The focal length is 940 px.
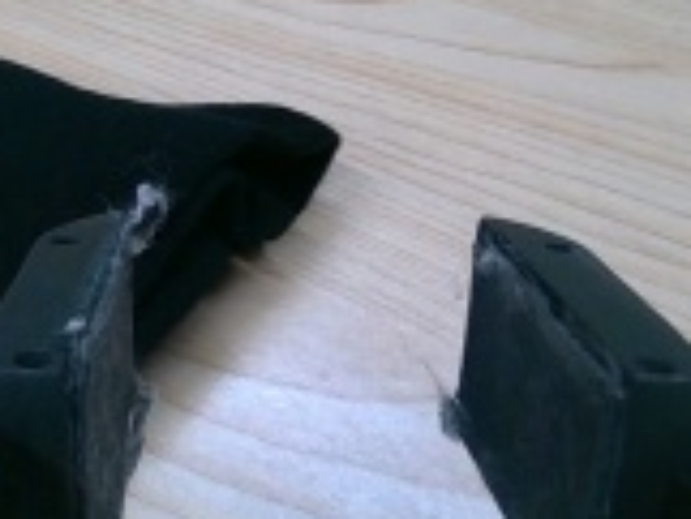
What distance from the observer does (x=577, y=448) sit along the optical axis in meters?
0.078

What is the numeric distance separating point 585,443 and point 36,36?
0.207 m

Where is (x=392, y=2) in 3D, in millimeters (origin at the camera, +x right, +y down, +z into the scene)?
(12, -67, 247)

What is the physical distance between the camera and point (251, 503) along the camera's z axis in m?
0.162

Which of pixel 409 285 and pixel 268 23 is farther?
pixel 268 23

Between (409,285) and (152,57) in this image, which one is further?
(152,57)

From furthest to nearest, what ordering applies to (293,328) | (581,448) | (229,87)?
(229,87) → (293,328) → (581,448)

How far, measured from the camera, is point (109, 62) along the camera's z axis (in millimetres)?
234

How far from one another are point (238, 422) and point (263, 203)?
43mm

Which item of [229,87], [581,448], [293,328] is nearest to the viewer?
[581,448]

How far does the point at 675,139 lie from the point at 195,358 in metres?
0.117

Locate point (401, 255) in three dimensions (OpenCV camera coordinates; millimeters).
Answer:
(11, -1, 196)

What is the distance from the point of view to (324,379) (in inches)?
6.99

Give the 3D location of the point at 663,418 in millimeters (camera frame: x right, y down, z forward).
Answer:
(23, 12, 72)

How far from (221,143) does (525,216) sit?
2.71 inches

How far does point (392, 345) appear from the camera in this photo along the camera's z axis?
0.599 feet

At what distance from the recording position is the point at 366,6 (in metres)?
0.247

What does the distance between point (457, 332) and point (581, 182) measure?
0.049 metres

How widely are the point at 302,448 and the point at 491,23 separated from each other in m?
0.126

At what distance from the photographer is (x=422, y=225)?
20.1 cm

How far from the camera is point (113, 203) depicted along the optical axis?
0.546 feet

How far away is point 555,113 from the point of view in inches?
8.72

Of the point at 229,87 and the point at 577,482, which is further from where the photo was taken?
the point at 229,87
